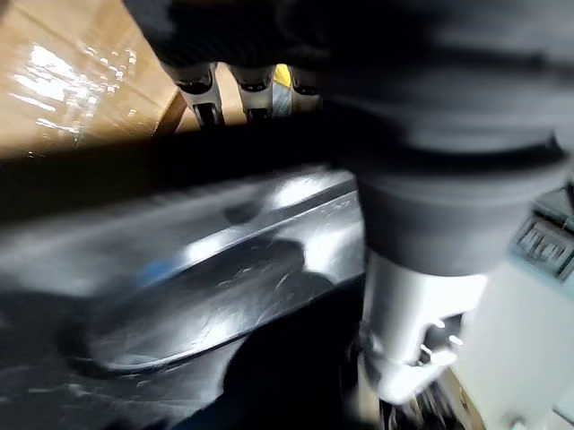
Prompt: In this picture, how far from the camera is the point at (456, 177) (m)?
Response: Somewhere near 0.063 meters.

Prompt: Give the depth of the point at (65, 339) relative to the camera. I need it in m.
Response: Its depth is about 0.100 meters.

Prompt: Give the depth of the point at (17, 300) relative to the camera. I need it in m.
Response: Looks like 0.079 meters.

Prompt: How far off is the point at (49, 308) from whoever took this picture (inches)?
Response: 3.6 inches or so.

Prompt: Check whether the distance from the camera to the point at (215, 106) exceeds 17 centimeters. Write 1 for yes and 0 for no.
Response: 0

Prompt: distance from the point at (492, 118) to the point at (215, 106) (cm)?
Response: Best guess: 10.7 centimeters.

